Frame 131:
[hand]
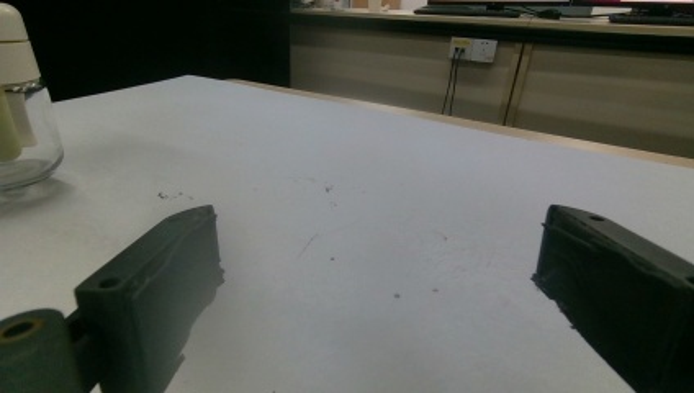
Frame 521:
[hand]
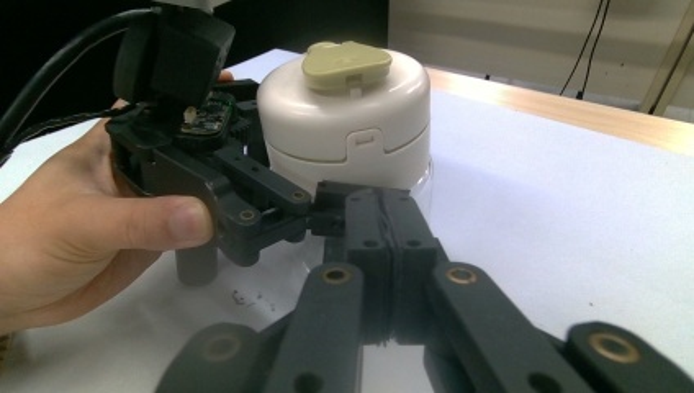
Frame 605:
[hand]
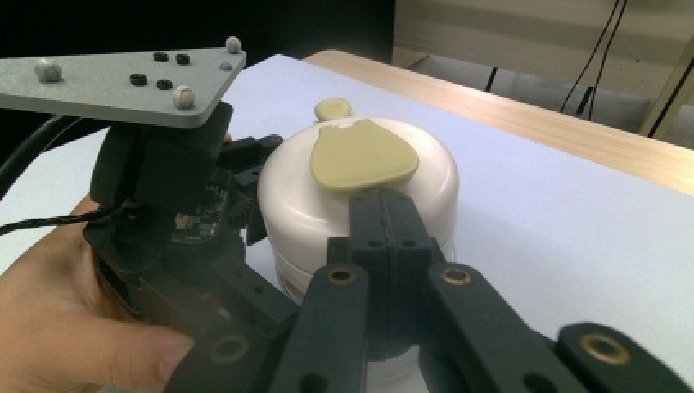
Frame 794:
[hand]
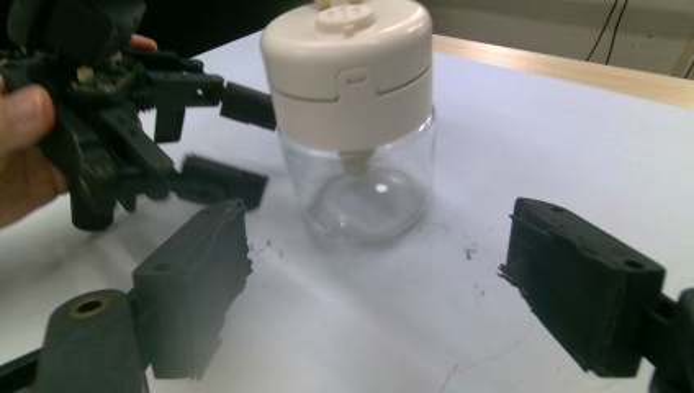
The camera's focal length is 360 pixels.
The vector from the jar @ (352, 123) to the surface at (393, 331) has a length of 9.9 cm.
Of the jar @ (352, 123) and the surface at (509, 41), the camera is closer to the jar @ (352, 123).
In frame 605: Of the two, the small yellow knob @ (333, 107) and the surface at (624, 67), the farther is the surface at (624, 67).
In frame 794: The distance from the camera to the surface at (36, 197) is 20.2 cm.
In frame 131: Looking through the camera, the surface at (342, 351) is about 16.3 cm away.
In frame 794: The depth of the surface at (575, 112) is 28.3 cm.
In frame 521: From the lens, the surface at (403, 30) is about 156.1 cm away.
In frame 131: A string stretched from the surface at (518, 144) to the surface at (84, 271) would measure 40.6 cm.
